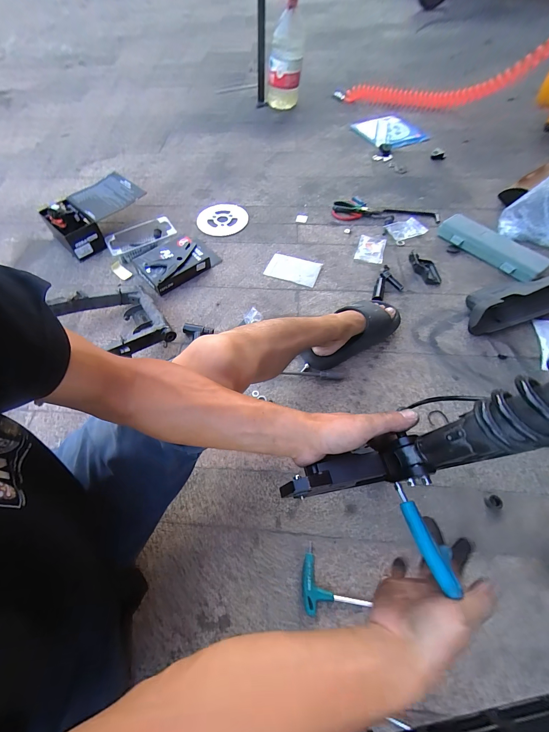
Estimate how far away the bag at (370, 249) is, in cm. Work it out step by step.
Edge pixels: (354, 255), (383, 261)
Real size ~ 9.1 cm
Size in pixels = sqrt((383 - 354)**2 + (261 - 255)**2) = 30 px
Focal length ~ 290 px
Depth = focal length * real size / size in pixels = 290 * 9.1 / 30 = 88.0 cm
